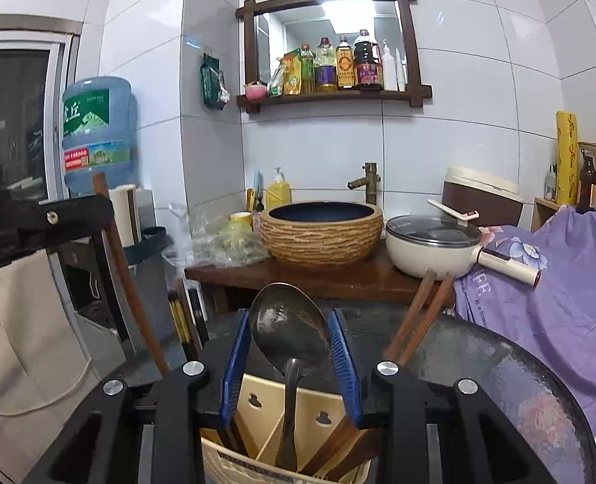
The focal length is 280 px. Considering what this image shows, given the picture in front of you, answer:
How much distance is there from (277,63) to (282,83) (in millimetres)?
157

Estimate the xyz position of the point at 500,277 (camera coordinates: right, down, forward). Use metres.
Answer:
(0.512, 0.087, 0.550)

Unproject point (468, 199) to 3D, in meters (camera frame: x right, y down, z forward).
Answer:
(0.537, -0.135, 0.737)

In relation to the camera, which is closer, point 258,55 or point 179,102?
point 179,102

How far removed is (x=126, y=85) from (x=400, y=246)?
99.8 centimetres

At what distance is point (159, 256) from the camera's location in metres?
0.924

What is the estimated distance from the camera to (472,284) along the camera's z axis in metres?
0.611

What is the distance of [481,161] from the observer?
0.879m

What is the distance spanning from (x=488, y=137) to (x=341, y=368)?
1.149 meters

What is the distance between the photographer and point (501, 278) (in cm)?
54.8

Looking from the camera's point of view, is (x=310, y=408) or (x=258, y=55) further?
(x=258, y=55)

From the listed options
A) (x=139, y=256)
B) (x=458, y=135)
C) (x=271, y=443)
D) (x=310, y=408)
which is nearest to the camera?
(x=271, y=443)

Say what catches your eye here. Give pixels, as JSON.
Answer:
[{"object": "wood-framed mirror shelf", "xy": [329, 41]}]

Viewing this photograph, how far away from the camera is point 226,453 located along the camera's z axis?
130mm

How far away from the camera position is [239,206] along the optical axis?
3.802 ft

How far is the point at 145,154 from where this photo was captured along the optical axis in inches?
32.40

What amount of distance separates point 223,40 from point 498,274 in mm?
1260

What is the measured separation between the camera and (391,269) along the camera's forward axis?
75.8 centimetres
